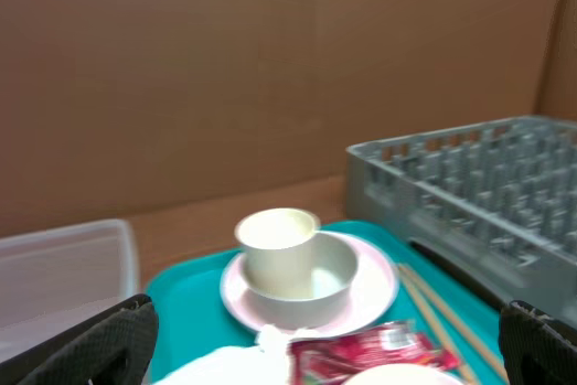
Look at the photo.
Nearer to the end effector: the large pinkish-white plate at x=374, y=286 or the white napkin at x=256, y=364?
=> I'd say the white napkin.
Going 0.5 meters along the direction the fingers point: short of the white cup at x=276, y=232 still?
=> nope
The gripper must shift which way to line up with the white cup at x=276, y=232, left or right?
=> I'd say left.
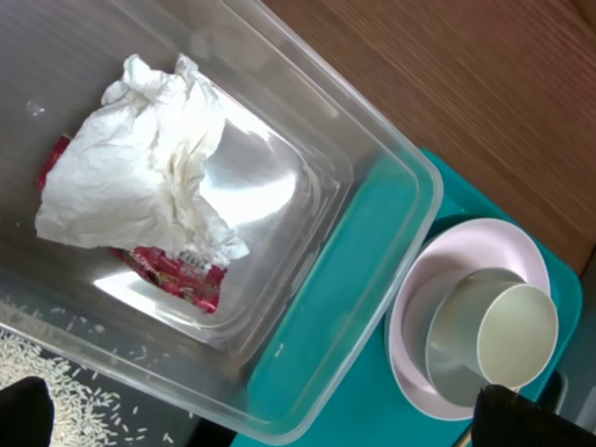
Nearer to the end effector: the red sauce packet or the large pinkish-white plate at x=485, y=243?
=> I'd say the red sauce packet.
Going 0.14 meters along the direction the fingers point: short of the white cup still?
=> yep
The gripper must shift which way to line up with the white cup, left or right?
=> I'd say right.
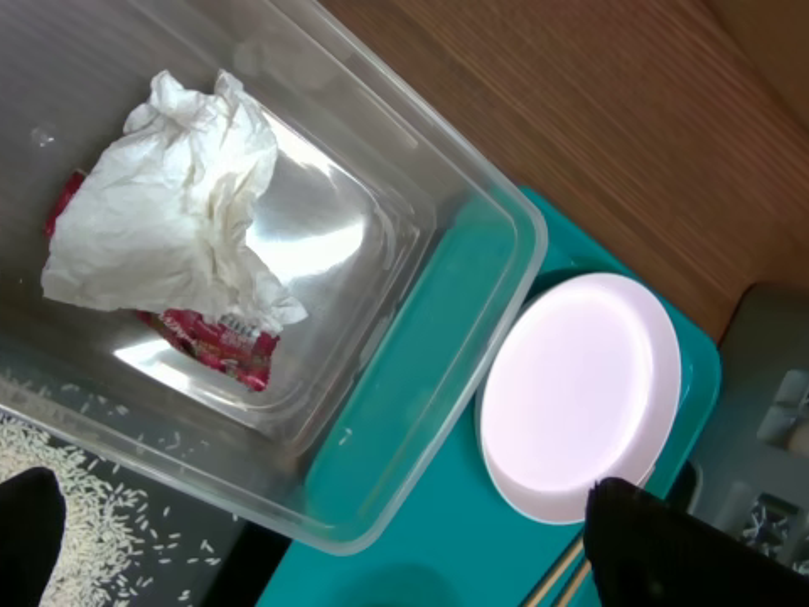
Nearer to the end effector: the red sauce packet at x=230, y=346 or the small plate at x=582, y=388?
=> I'd say the red sauce packet.
